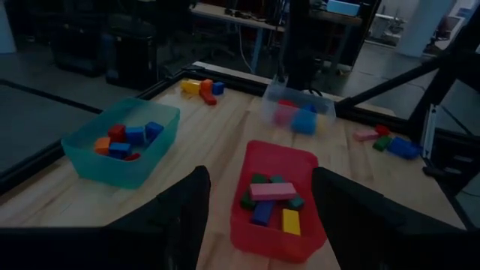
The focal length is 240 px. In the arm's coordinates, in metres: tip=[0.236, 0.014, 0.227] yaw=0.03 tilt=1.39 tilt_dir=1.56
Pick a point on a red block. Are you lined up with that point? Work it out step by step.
Red block: pixel (117, 136)
Spot straight below the gripper: below the image
Offset right in the image ≈ -0.209 m
Offset up in the image ≈ 0.304 m
Image right, in the arm's axes = (cos(yaw), sin(yaw)) = (cos(0.03), sin(0.03)) = (1.000, 0.030)
Image up, in the arm's axes = (-sin(yaw), cos(yaw)) = (-0.030, 1.000)
Move = offset right × image right + offset up × image up = -0.209 × (1.000, 0.030) + 0.304 × (-0.030, 1.000) = (-0.218, 0.298) m
Target = tip + move = (0.236, 0.014) + (-0.218, 0.298) = (0.018, 0.312) m
Distance to move = √((-0.218)² + 0.298²) = 0.369 m
Lined up (within 0.02 m)? 0.369 ≥ 0.02, so no
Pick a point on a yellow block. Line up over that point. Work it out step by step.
Yellow block: pixel (290, 220)
Spot straight below the gripper: below the image
Offset right in the image ≈ 0.104 m
Offset up in the image ≈ 0.167 m
Image right, in the arm's axes = (cos(yaw), sin(yaw)) = (cos(0.03), sin(0.03)) = (1.000, 0.030)
Image up, in the arm's axes = (-sin(yaw), cos(yaw)) = (-0.030, 1.000)
Move = offset right × image right + offset up × image up = 0.104 × (1.000, 0.030) + 0.167 × (-0.030, 1.000) = (0.099, 0.170) m
Target = tip + move = (0.236, 0.014) + (0.099, 0.170) = (0.335, 0.184) m
Distance to move = √(0.099² + 0.170²) = 0.197 m
Lined up already (within 0.02 m)? 0.197 ≥ 0.02, so no
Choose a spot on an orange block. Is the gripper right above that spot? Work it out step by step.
Orange block: pixel (102, 143)
Spot straight below the gripper: below the image
Offset right in the image ≈ -0.219 m
Offset up in the image ≈ 0.269 m
Image right, in the arm's axes = (cos(yaw), sin(yaw)) = (cos(0.03), sin(0.03)) = (1.000, 0.030)
Image up, in the arm's axes = (-sin(yaw), cos(yaw)) = (-0.030, 1.000)
Move = offset right × image right + offset up × image up = -0.219 × (1.000, 0.030) + 0.269 × (-0.030, 1.000) = (-0.227, 0.262) m
Target = tip + move = (0.236, 0.014) + (-0.227, 0.262) = (0.009, 0.276) m
Distance to move = √((-0.227)² + 0.262²) = 0.347 m
Lined up (within 0.02 m)? 0.347 ≥ 0.02, so no
